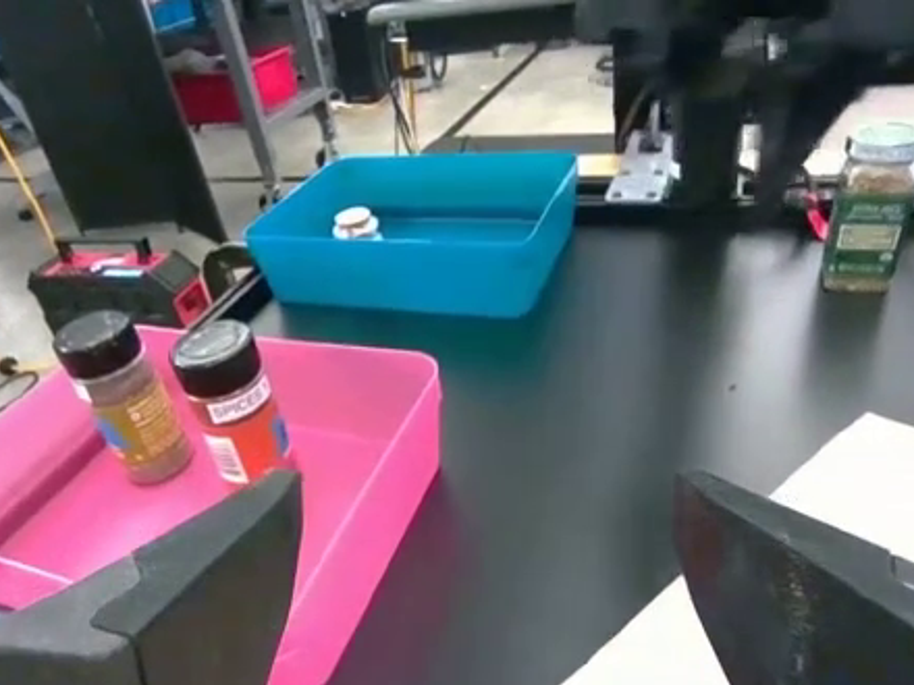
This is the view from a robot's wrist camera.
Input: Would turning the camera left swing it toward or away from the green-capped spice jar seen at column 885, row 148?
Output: Away from
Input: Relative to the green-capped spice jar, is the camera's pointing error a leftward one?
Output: Yes
